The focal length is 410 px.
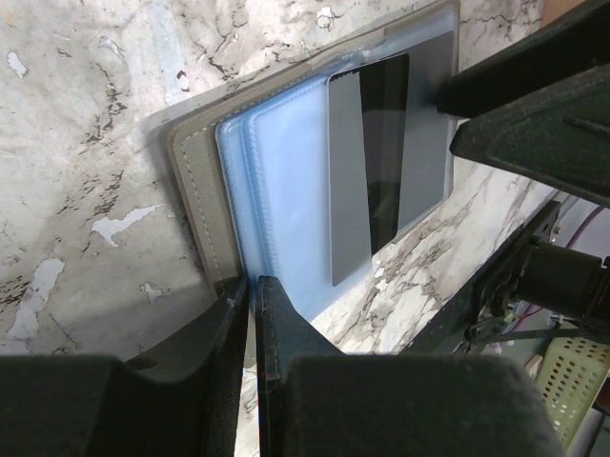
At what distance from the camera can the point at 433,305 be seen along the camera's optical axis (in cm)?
30.9

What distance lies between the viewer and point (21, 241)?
93 millimetres

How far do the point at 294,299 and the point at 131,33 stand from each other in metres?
0.105

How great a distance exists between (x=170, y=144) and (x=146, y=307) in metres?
0.051

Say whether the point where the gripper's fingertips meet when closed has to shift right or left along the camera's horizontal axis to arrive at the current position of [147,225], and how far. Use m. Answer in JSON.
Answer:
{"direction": "left", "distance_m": 0.027}

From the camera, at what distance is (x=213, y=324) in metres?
0.094

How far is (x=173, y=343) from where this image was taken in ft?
0.272

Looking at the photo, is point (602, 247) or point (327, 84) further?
point (602, 247)

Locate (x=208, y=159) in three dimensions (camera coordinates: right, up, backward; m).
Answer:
(-0.028, 0.020, -0.120)

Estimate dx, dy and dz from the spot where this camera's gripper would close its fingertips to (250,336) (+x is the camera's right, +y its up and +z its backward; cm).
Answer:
(-0.3, -2.2, -1.2)

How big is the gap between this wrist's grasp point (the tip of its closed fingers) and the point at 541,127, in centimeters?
11.4

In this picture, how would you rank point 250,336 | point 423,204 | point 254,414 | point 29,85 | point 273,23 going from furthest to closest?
1. point 423,204
2. point 254,414
3. point 250,336
4. point 273,23
5. point 29,85

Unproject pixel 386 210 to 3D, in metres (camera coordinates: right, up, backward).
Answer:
(0.037, 0.008, -0.193)

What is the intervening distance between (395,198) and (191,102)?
0.362ft

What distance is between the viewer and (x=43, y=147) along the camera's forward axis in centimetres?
9.0

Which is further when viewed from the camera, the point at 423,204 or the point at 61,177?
the point at 423,204

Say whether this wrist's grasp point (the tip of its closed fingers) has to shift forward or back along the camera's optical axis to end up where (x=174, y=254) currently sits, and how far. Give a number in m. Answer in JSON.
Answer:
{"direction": "back", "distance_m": 0.021}

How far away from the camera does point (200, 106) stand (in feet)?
0.387

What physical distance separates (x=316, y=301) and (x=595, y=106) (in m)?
0.118

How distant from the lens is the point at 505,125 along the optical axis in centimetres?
14.9

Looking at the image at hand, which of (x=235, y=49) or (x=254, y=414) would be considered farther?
(x=254, y=414)

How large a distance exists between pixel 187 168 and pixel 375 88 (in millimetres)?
81

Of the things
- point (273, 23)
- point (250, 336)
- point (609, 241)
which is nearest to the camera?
point (273, 23)

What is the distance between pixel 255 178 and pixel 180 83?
1.36 inches

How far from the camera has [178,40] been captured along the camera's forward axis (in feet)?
0.352

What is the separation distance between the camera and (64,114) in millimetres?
92

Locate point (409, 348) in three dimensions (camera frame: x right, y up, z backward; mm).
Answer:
(74, -87, -302)
